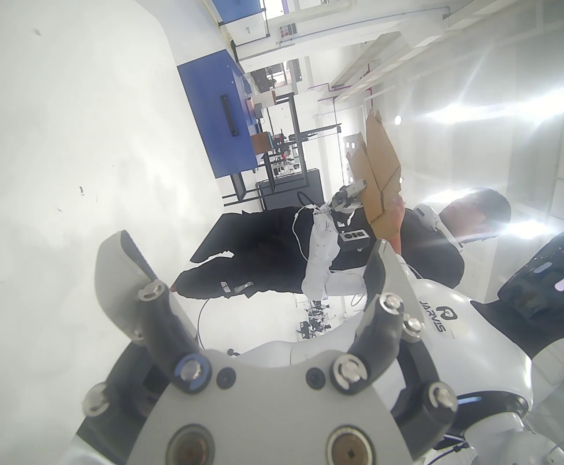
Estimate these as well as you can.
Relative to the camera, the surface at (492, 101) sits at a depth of three hundred seventy-two centimetres.
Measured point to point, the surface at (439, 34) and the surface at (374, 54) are one hundred eighty-four centimetres apart.
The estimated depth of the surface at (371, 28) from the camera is four hundred fifty-nine centimetres.
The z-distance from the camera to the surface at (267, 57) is five hundred forty-four centimetres.
